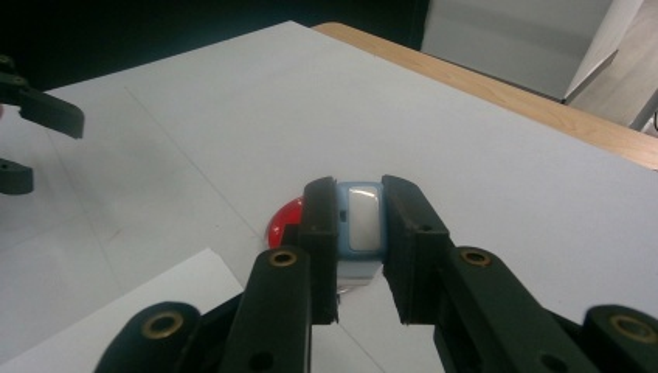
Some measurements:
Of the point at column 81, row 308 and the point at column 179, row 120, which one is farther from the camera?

the point at column 179, row 120

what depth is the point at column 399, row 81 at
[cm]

~41.7 centimeters

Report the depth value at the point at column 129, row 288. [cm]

~21.9 centimeters

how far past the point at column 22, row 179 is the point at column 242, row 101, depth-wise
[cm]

~19.0 centimeters

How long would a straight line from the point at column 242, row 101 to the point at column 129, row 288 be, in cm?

~23.7 centimeters

